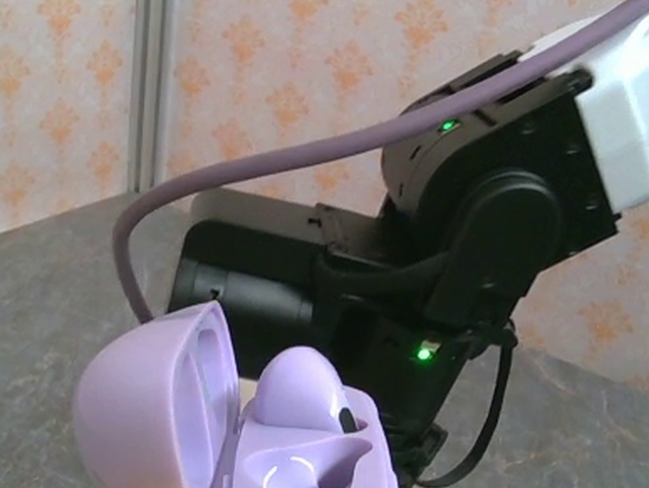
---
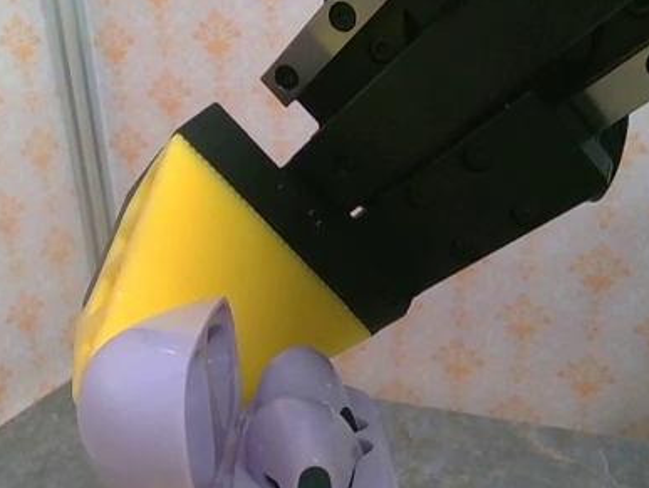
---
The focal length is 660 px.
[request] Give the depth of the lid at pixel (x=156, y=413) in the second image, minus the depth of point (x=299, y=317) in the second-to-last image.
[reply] -174 mm
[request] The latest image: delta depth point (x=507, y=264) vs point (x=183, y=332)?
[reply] 640 mm
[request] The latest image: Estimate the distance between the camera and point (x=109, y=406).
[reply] 68 mm
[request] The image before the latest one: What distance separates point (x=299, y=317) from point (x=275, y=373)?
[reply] 150 mm
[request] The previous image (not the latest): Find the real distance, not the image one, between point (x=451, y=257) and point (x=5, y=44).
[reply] 638 mm
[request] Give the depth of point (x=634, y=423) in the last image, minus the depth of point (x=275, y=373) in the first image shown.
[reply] 620 mm
